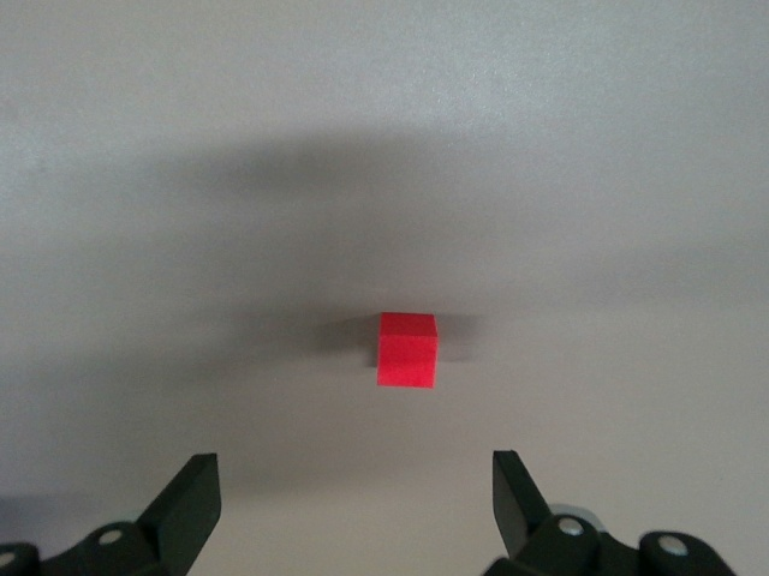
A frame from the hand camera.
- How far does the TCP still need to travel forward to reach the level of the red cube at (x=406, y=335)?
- ~117mm
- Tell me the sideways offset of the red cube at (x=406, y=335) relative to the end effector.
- right: 24mm
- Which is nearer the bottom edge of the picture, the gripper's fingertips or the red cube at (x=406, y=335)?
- the gripper's fingertips
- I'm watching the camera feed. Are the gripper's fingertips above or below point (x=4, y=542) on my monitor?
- above
